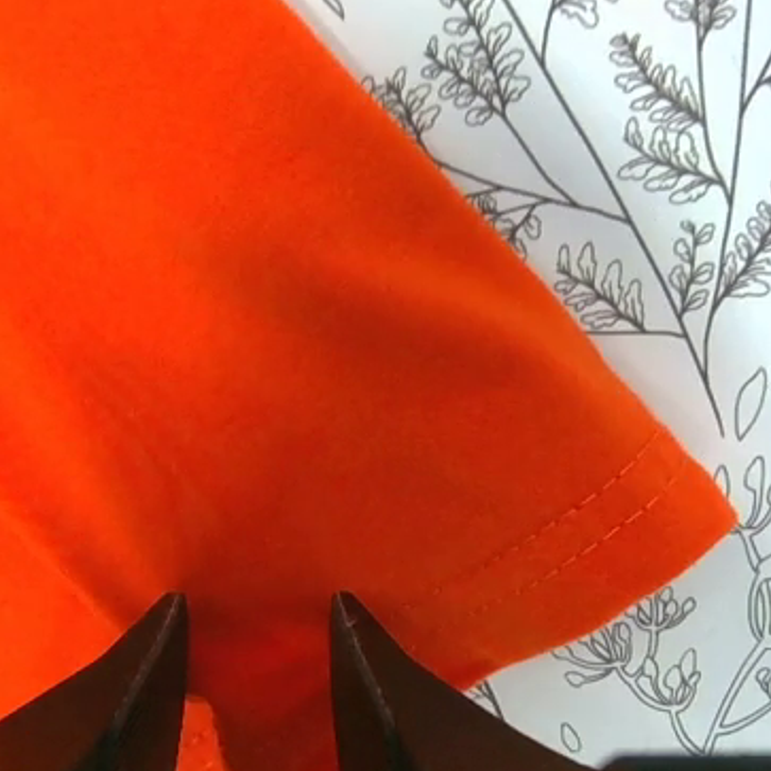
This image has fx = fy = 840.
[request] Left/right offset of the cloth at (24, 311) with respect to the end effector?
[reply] 4.0 centimetres to the left
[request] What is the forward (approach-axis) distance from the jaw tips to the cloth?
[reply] 3.7 centimetres
